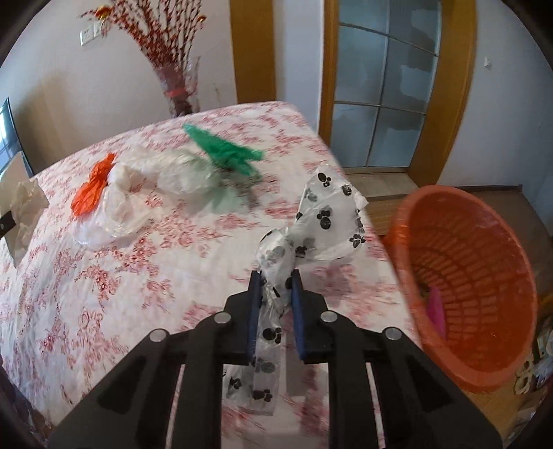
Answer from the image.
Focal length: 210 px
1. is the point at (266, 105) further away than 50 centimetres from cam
no
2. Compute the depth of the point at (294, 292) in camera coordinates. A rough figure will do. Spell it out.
ten centimetres
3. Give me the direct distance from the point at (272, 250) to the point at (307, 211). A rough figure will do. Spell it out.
three centimetres
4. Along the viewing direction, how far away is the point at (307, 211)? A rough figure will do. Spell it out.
twelve centimetres
